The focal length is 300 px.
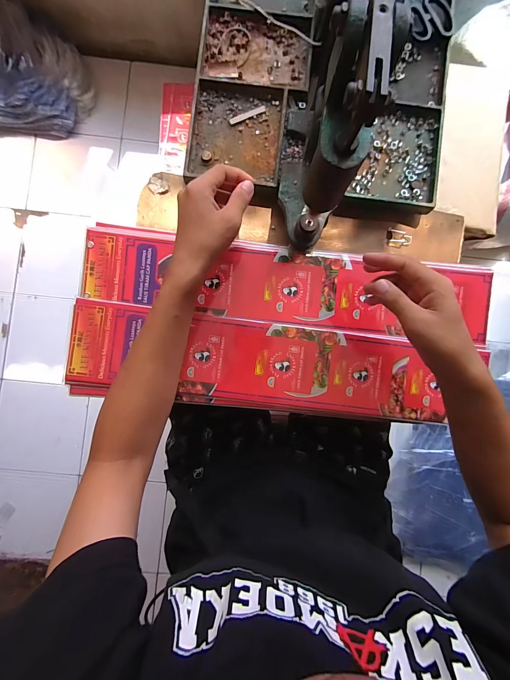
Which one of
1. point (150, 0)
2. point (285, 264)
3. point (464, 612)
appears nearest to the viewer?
point (464, 612)

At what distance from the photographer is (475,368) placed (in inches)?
11.79

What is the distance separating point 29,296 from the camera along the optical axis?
3.884 feet

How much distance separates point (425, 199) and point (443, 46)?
22.9 centimetres

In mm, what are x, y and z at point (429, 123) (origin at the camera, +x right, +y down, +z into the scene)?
(253, -315, 439)

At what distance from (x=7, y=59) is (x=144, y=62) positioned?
50.3 cm

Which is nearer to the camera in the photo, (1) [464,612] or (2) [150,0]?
(1) [464,612]

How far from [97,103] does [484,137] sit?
4.575ft

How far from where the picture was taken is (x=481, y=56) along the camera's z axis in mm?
832

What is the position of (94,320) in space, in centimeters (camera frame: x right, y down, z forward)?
(-21.5, -2.6, 40.4)

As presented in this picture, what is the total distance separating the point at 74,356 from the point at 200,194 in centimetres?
26.5

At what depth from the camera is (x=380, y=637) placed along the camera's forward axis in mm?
239

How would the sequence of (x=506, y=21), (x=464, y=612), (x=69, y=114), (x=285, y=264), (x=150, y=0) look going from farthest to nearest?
(x=69, y=114) > (x=150, y=0) > (x=506, y=21) > (x=285, y=264) > (x=464, y=612)

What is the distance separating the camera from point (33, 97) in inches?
44.13

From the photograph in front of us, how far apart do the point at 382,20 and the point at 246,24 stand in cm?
37.4

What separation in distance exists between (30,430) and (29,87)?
1.292 meters

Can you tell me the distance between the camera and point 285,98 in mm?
425

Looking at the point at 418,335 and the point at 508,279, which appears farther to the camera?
the point at 508,279

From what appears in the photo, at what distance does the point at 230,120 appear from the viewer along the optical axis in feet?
1.423

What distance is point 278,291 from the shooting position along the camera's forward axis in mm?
428

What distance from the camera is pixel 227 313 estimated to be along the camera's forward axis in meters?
0.424

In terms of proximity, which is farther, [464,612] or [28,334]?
[28,334]

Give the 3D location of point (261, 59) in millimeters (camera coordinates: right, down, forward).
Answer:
(9, -414, 446)
